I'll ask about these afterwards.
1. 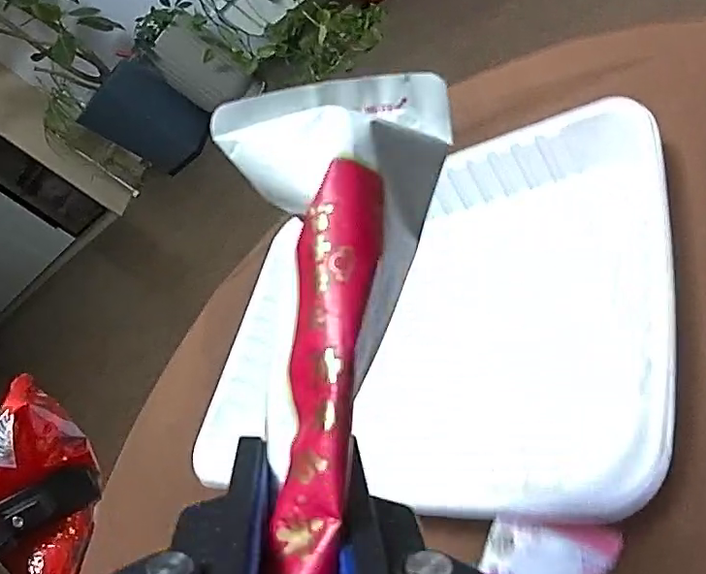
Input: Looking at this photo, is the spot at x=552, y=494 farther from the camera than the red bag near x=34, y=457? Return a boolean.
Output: false
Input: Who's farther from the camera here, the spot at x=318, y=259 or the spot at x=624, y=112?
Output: spot at x=624, y=112
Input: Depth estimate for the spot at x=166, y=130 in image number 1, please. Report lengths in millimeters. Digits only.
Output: 2232
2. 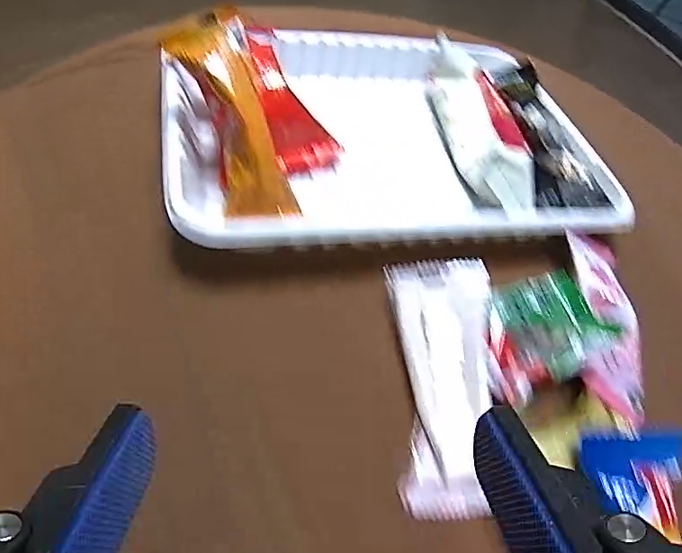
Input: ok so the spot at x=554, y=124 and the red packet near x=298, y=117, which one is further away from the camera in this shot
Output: spot at x=554, y=124
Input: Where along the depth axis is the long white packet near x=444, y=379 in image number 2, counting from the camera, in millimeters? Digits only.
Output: 255
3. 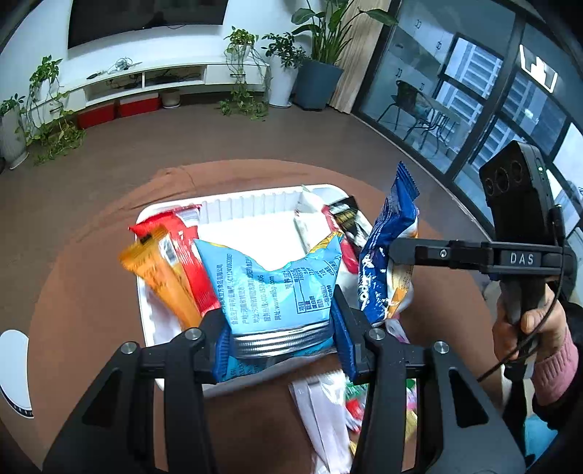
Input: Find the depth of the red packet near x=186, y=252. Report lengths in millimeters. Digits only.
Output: 193
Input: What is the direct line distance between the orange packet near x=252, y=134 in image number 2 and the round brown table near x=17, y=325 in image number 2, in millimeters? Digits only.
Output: 158
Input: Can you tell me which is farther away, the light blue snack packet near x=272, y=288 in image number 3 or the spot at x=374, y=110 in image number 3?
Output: spot at x=374, y=110 in image number 3
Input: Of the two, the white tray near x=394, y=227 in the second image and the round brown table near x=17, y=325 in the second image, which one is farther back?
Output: white tray
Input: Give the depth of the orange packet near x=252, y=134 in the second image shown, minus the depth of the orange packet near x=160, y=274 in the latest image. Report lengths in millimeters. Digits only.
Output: 138
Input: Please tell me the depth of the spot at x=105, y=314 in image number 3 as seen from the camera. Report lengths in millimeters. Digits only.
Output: 175
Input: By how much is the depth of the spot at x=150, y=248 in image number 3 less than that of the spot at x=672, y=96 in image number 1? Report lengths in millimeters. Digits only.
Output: 121
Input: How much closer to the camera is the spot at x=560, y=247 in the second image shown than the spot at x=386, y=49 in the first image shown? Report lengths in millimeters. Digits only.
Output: 1302
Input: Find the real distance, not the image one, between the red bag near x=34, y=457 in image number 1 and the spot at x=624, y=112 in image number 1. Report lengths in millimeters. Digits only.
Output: 314
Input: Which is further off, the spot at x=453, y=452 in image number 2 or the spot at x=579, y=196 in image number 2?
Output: spot at x=579, y=196 in image number 2
